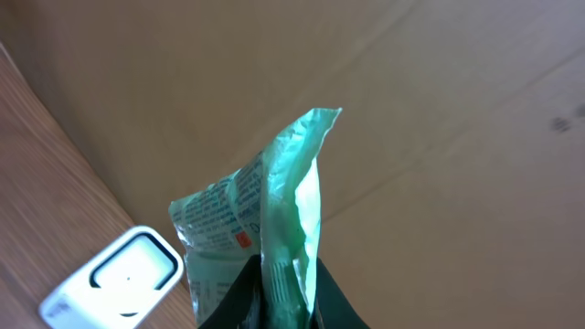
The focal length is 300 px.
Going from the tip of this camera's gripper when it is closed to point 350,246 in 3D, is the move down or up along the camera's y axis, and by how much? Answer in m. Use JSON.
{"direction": "down", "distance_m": 0.068}

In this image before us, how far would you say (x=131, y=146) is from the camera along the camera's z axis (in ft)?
1.503

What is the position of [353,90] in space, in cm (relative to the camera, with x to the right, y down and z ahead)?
(7.0, -8.0, 32.8)

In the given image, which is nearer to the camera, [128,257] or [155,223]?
[128,257]

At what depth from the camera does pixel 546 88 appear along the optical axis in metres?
0.270

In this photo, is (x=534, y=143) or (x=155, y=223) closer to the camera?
(x=534, y=143)

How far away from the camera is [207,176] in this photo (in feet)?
1.377

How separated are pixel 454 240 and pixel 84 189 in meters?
0.506

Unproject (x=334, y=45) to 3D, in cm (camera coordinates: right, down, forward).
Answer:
(4.9, -13.0, 32.5)

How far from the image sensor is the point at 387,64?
0.310m

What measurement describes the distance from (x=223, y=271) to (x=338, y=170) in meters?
0.255

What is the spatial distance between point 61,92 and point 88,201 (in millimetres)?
209

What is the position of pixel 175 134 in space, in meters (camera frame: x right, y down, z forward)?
(-0.164, -0.041, 0.426)

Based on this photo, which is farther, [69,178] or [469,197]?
[69,178]

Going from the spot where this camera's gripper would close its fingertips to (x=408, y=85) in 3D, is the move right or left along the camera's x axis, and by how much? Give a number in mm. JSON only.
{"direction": "right", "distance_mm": 124}

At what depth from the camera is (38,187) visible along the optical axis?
1.298ft

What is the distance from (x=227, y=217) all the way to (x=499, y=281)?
0.345 metres

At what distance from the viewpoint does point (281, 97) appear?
359 mm

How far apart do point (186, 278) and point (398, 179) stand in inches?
13.75

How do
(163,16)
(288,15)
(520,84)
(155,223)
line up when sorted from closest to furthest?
(520,84)
(288,15)
(163,16)
(155,223)

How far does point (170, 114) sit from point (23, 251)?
0.775ft

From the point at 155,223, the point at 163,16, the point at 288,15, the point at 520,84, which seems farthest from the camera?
the point at 155,223

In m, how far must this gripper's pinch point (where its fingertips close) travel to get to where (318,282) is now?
0.024

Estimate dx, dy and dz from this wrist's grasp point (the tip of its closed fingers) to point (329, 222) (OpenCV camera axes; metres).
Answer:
(0.050, 0.039, 0.277)

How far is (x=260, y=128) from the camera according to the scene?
14.85 inches

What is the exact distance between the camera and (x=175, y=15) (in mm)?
395

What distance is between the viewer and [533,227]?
297 mm
